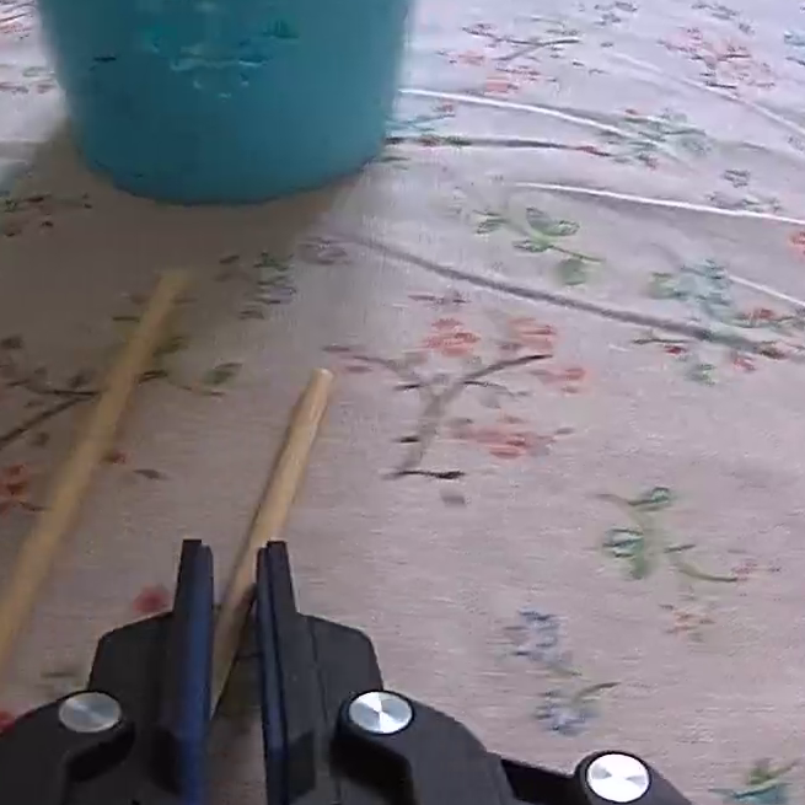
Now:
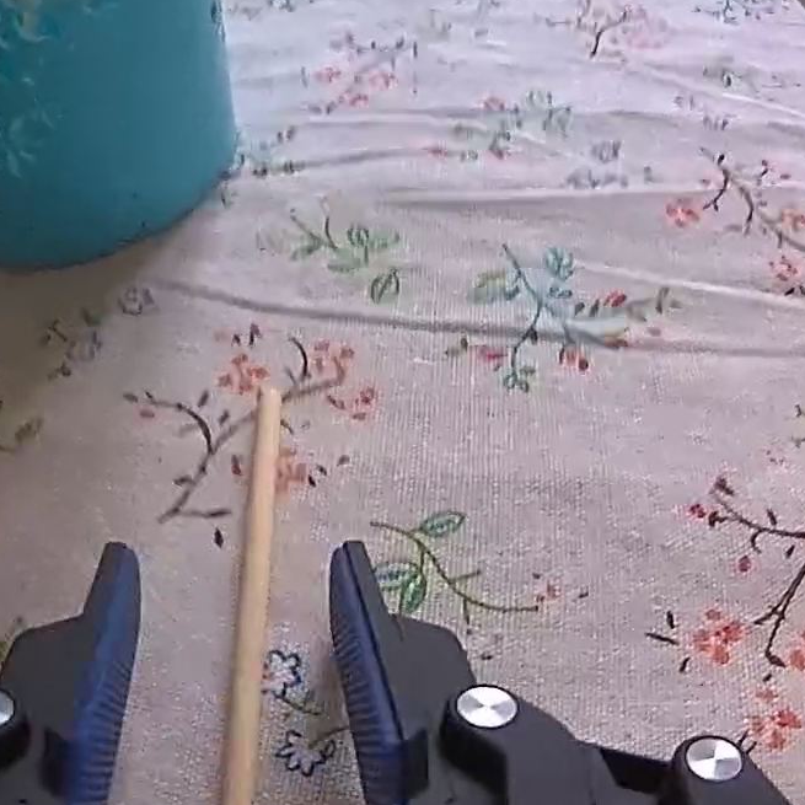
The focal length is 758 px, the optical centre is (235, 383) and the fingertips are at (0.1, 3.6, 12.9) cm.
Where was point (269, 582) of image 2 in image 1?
[510, 544]
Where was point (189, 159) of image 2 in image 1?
[373, 116]
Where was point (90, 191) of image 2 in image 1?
[285, 130]
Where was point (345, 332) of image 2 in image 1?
[543, 310]
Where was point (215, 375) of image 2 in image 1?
[423, 336]
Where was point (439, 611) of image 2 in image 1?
[665, 578]
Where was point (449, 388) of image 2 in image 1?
[644, 375]
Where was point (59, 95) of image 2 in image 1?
[293, 23]
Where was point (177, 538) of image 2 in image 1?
[412, 497]
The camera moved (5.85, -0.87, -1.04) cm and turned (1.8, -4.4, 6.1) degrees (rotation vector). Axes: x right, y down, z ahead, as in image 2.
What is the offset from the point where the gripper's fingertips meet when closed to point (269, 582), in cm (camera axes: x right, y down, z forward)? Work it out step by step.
In image 1: (510, 544)
Lens distortion: large, but it mostly cancels out here
With the camera's turn undone = (510, 544) rotated by (-1.8, 4.4, -6.1) degrees = (598, 540)
Shift in x = 598 - 269 = 329 px
Pixels from centre = 598 - 235 = 363 px
Depth = (focal length * move right - pixels from centre * move ahead) / shift = (758 * 5.85 - 363 * (-1.04)) / 329 = (4434.3 - (-377.52)) / 329 = 4811.82 / 329 = 14.6 cm
Right of the camera = (x - centre x) * depth / focal length = (269 - 235) * 14.6 / 758 = 0.7 cm
Down from the camera = (y - centre y) * depth / focal length = (582 - 383) * 14.6 / 758 = 3.8 cm
From the fingertips = (right, down, depth) - fingertips = (0.7, 3.8, 14.6) - (0.1, 3.6, 12.9) = (0.6, 0.2, 1.7) cm
Between the fingers? no
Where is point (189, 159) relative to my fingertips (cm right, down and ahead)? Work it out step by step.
In image 1: (373, 116)
Lens distortion: large, but it mostly cancels out here
With the camera's turn undone = (373, 116) rotated by (-1.8, 4.4, -6.1) degrees = (404, 122)
Shift in x = 404 - 189 = 215 px
Pixels from centre = 404 - 235 = 169 px
Depth = (focal length * move right - pixels from centre * move ahead) / shift = (758 * 5.85 - 169 * (-1.04)) / 215 = (4434.3 - (-175.76)) / 215 = 4610.06 / 215 = 21.4 cm
Right of the camera ≈ -1.3 cm
Down from the camera ≈ -6.5 cm
From the fingertips = (right, down, depth) - fingertips = (-1.3, -6.5, 21.4) - (0.1, 3.6, 12.9) = (-1.4, -10.1, 8.5) cm
Between the fingers? no
